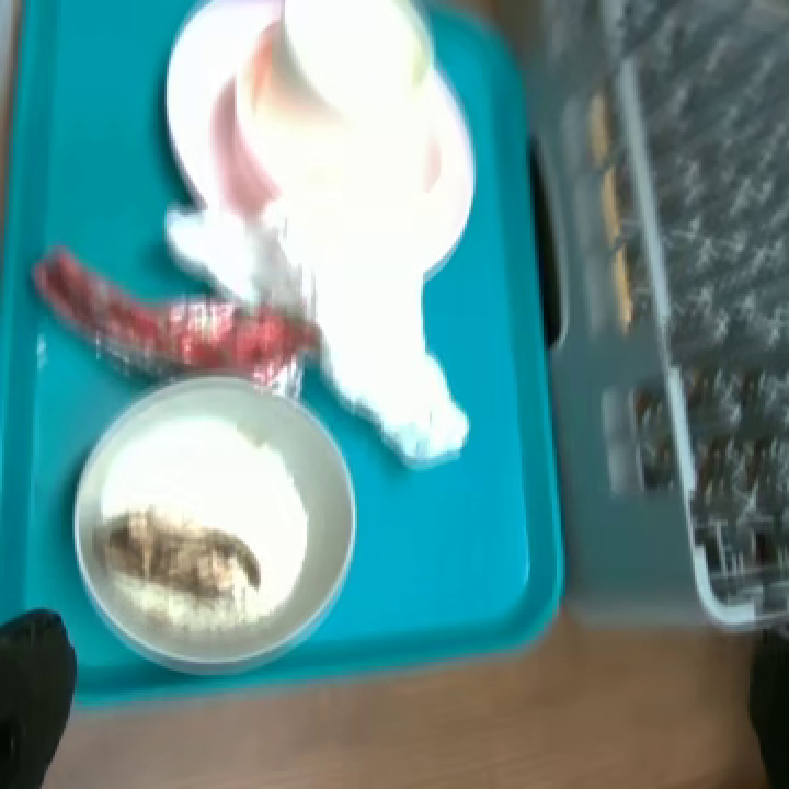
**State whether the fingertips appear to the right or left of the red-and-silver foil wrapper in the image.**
right

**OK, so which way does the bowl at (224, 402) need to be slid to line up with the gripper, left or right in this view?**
right

